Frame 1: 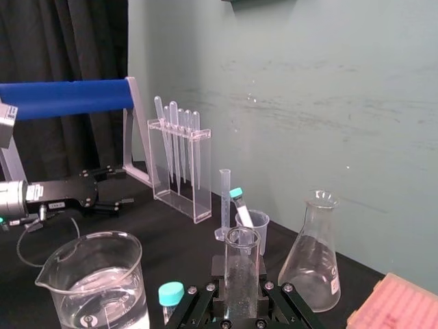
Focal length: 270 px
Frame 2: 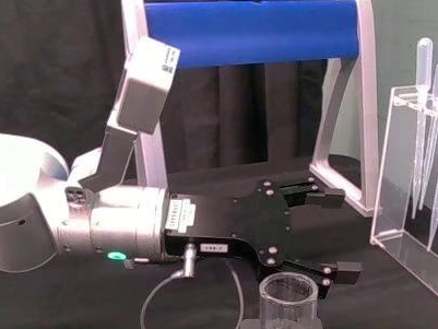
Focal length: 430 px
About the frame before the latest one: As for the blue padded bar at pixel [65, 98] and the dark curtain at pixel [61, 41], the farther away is the dark curtain.
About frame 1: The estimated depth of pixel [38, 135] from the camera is 1027 millimeters.
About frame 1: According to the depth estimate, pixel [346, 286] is 399 millimeters from the camera.
